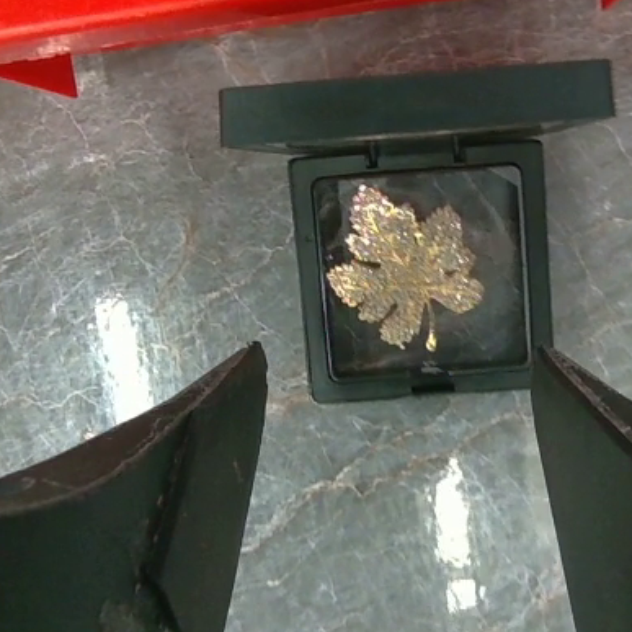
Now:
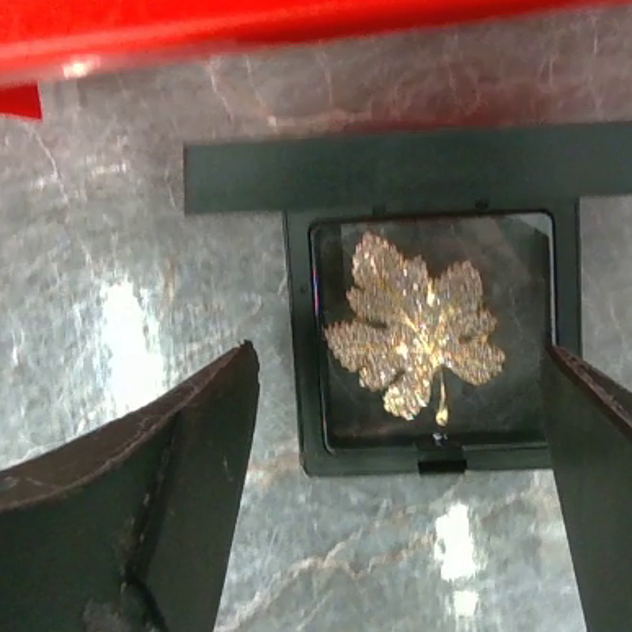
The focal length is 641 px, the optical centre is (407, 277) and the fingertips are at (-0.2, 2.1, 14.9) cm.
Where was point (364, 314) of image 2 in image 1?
[361, 256]
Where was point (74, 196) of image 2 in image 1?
[103, 166]
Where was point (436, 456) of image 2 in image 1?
[428, 381]
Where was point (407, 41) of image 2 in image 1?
[391, 21]
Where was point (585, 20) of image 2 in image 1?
out of view
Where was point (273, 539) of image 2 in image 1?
[287, 465]
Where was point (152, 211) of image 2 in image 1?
[173, 177]
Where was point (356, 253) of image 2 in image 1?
[353, 204]
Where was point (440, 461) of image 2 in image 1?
[431, 385]
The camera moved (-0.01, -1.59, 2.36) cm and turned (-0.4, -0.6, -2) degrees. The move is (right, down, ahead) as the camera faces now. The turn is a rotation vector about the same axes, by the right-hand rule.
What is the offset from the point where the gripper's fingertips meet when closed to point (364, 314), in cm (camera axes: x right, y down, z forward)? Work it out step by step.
Match in image 1: (361, 256)
Lens distortion: small
Without the rotation = (361, 256) rotated by (0.4, 0.6, 2) degrees = (369, 250)
Shift in y = 250 - 314 = -64 px
Pixels from centre = 250 - 277 = -27 px
Depth = (focal length * move down - pixels from centre * move ahead) / shift = (641 * (-1.59) - (-27) * 2.36) / (-64) = (-1019.19 - (-63.72)) / (-64) = -955.47 / (-64) = 14.9 cm
Right of the camera = (x - centre x) * depth / focal length = (364 - 407) * 14.9 / 641 = -1.0 cm
Down from the camera = (y - centre y) * depth / focal length = (314 - 277) * 14.9 / 641 = 0.9 cm
Offset = (right, down, depth) - fingertips = (-1.0, 0.9, 14.9) - (-0.2, 2.1, 14.9) = (-0.8, -1.2, 0.0) cm
Between the fingers? maybe
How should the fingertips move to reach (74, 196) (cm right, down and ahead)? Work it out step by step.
Match in image 1: (103, 166)
Lens distortion: small
Without the rotation = (103, 166) rotated by (0.4, 0.6, 2) degrees = (115, 152)
Shift in y = 152 - 196 = -44 px
Pixels from centre = 152 - 277 = -125 px
Depth = (focal length * move down - pixels from centre * move ahead) / shift = (641 * (-1.59) - (-125) * 2.36) / (-44) = (-1019.19 - (-295)) / (-44) = -724.19 / (-44) = 16.5 cm
Right of the camera = (x - centre x) * depth / focal length = (74 - 407) * 16.5 / 641 = -8.6 cm
Down from the camera = (y - centre y) * depth / focal length = (196 - 277) * 16.5 / 641 = -2.1 cm
Offset = (right, down, depth) - fingertips = (-8.6, -2.1, 16.5) - (-0.2, 2.1, 14.9) = (-8.4, -4.2, 1.6) cm
Between the fingers? no
